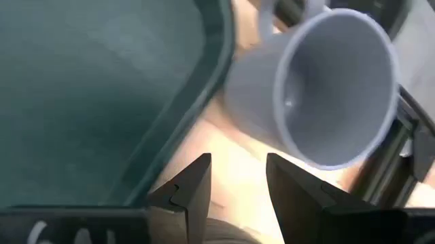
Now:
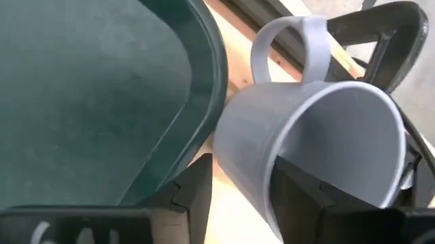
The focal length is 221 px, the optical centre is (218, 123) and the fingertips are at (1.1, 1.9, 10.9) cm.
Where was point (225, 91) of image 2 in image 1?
[233, 46]
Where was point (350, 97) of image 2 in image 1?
[341, 28]
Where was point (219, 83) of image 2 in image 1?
[230, 34]
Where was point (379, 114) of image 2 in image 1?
[371, 50]
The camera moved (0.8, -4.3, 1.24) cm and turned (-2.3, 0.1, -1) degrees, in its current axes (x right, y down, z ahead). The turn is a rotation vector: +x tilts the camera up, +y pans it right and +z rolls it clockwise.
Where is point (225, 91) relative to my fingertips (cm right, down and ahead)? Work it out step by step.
Match in image 1: (233, 46)
Lens distortion: small
Corrected for the turn = (233, 46) rotated by (2.3, -0.1, 1) degrees = (234, 36)
Shift in y = 36 - 91 = -55 px
Pixels from centre = 36 - 123 = -87 px
Depth = (focal length × move down - pixels from centre × move ahead) / shift = (221 × (-4.3) - (-87) × 1.24) / (-55) = (-950.3 - (-107.88)) / (-55) = -842.42 / (-55) = 15.3 cm
Right of the camera = (x - centre x) × depth / focal length = (225 - 218) × 15.3 / 221 = 0.5 cm
Down from the camera = (y - centre y) × depth / focal length = (91 - 123) × 15.3 / 221 = -2.2 cm
From the fingertips = (right, down, depth) - fingertips = (0.5, -2.2, 15.3) - (1.1, 1.9, 10.9) = (-0.6, -4.1, 4.4) cm
If I closed now, would that point be between the fingertips? no
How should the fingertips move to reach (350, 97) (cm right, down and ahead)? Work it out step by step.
Match in image 1: (341, 28)
Lens distortion: small
Corrected for the turn = (341, 28) rotated by (2.3, -0.1, 1) degrees = (344, 20)
Shift in y = 20 - 97 = -77 px
Pixels from centre = 20 - 123 = -103 px
Depth = (focal length × move down - pixels from centre × move ahead) / shift = (221 × (-4.3) - (-103) × 1.24) / (-77) = (-950.3 - (-127.72)) / (-77) = -822.58 / (-77) = 10.7 cm
Right of the camera = (x - centre x) × depth / focal length = (350 - 218) × 10.7 / 221 = 6.4 cm
Down from the camera = (y - centre y) × depth / focal length = (97 - 123) × 10.7 / 221 = -1.3 cm
From the fingertips = (right, down, depth) - fingertips = (6.4, -1.3, 10.7) - (1.1, 1.9, 10.9) = (5.3, -3.2, -0.2) cm
If I closed now, would that point be between the fingertips? no
